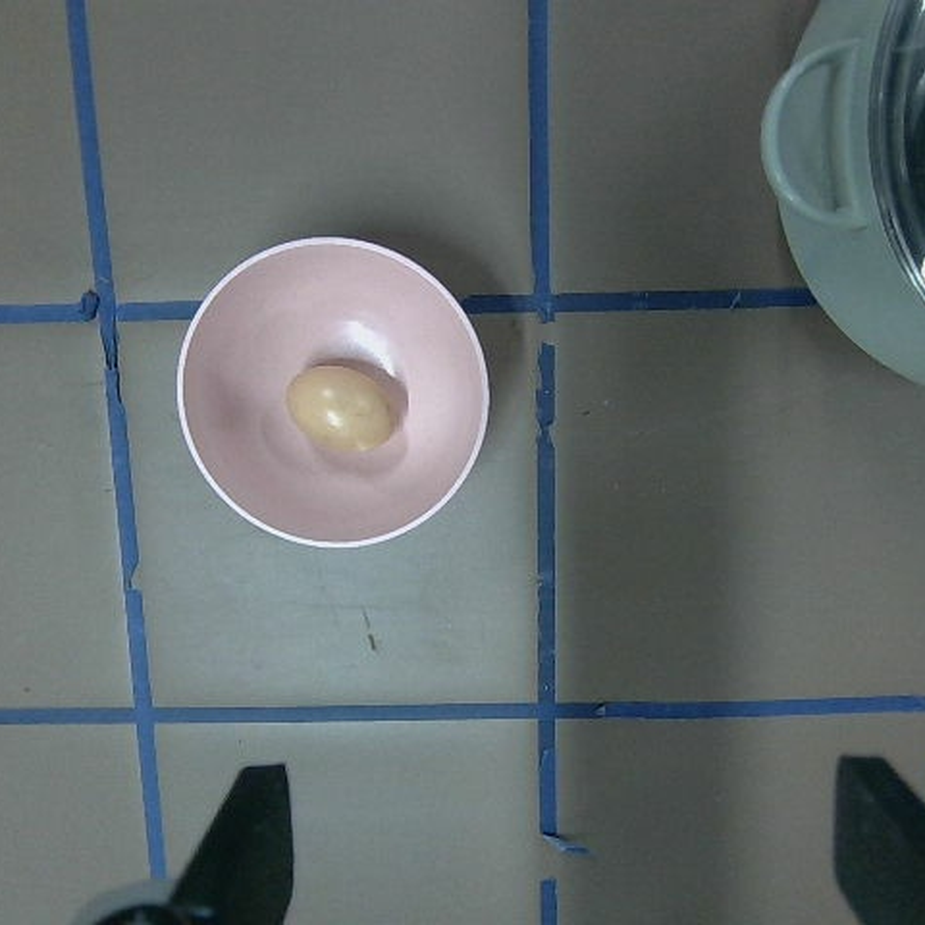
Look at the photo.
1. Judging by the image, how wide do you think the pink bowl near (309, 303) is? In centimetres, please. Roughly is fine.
15
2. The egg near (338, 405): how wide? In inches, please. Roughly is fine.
2
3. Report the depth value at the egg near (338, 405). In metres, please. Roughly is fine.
0.46
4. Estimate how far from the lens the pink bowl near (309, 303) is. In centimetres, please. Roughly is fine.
47
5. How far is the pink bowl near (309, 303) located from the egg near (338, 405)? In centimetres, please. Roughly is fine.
6
